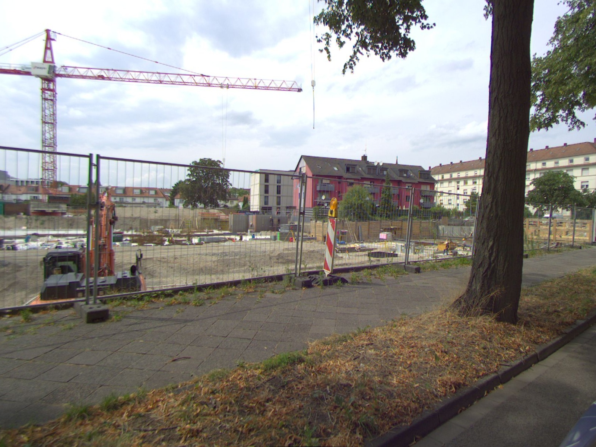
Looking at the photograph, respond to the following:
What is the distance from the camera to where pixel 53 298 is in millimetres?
10171

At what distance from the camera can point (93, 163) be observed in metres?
4.70

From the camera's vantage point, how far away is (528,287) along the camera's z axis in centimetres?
713

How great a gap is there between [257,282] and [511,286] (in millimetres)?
17974

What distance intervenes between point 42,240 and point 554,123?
55.9 metres

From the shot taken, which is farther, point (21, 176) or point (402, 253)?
point (402, 253)

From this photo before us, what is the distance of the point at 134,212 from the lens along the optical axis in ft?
264

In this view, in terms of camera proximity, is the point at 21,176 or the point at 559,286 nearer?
the point at 21,176

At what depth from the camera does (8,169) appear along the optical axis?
4.20 m

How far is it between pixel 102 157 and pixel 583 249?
1928 cm

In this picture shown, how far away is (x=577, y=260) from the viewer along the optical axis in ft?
39.1

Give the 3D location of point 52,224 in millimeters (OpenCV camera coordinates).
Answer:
(-47232, 139, 72730)

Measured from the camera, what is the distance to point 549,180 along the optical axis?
6642 cm

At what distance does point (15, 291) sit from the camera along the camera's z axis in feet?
64.1

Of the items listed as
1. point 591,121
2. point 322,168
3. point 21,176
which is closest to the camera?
point 21,176

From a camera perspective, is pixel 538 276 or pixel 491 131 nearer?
pixel 491 131

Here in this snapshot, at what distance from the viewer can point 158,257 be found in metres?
27.5

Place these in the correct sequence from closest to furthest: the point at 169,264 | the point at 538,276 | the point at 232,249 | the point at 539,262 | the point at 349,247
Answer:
the point at 538,276, the point at 539,262, the point at 169,264, the point at 232,249, the point at 349,247

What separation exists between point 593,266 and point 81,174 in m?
12.5

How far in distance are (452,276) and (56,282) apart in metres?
10.2

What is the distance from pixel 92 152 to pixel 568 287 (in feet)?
28.7

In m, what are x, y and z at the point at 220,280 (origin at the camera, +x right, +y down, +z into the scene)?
(-5.00, 3.53, 24.10)

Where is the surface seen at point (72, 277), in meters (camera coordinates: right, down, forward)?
(-6.33, 1.45, 10.57)
